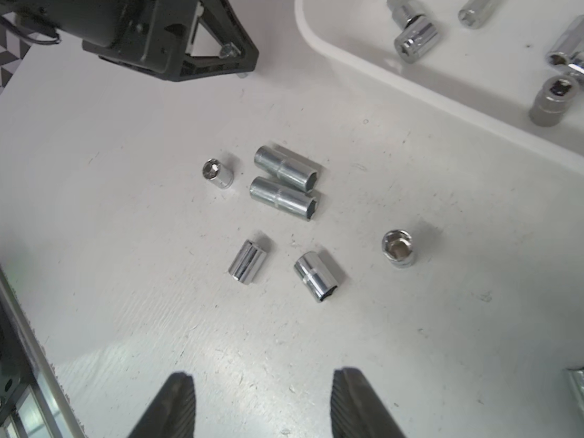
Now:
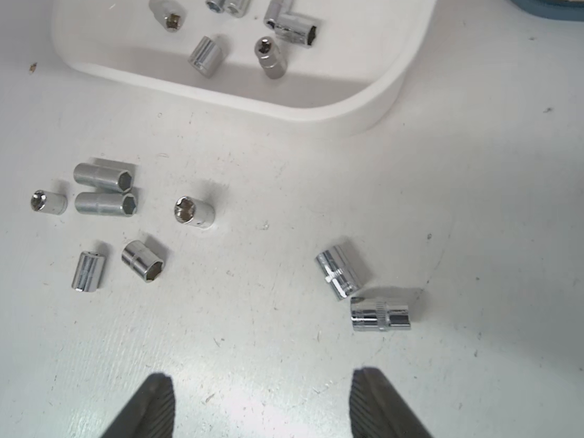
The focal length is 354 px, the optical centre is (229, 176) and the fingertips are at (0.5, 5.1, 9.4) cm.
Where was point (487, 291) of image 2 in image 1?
out of view
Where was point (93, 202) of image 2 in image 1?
[273, 193]
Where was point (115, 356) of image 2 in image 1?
[254, 361]
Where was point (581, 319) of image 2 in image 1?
out of view
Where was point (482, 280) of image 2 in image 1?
out of view
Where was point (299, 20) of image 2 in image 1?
out of view
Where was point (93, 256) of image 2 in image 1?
[257, 248]
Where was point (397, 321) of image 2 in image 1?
out of view
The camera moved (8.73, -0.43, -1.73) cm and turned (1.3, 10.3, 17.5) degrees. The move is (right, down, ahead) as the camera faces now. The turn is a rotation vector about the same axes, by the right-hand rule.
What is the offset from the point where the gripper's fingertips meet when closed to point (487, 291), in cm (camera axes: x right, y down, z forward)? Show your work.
Same point in image 1: out of view, so can't triangulate
Estimated depth ~ 17.3 cm
Right of the camera ~ 12.6 cm
Down from the camera ~ 5.2 cm
From the fingertips = (right, down, depth) - fingertips = (12.6, 5.2, 17.3) - (0.5, 5.1, 9.4) = (12.1, 0.1, 7.9) cm
If I closed now, would that point be between the fingertips? no
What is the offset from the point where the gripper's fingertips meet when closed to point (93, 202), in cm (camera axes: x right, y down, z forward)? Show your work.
Same point in image 1: (273, 193)
Lens distortion: small
Without the rotation = (273, 193) rotated by (-1.3, -10.3, -17.5) degrees = (214, 196)
Parallax in x = 214 - 93 = 121 px
Pixels from centre = 214 - 229 = -15 px
Depth = (focal length * move right - pixels from centre * move ahead) / parallax = (354 * 8.73 - (-15) * (-1.73)) / 121 = (3090.42 - 25.95) / 121 = 3064.47 / 121 = 25.3 cm
Right of the camera ~ -9.7 cm
Down from the camera ~ 1.7 cm
From the fingertips = (right, down, depth) - fingertips = (-9.7, 1.7, 25.3) - (0.5, 5.1, 9.4) = (-10.2, -3.4, 15.9) cm
If I closed now, would that point be between the fingertips? no
